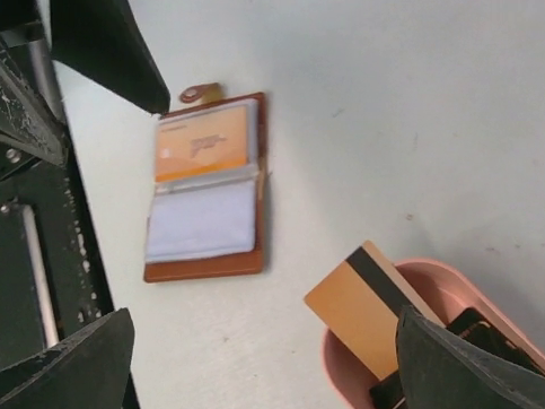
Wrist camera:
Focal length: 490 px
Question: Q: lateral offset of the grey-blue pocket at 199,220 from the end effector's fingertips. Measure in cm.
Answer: Left by 5.3 centimetres

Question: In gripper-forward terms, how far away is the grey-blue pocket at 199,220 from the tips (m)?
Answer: Approx. 0.190 metres

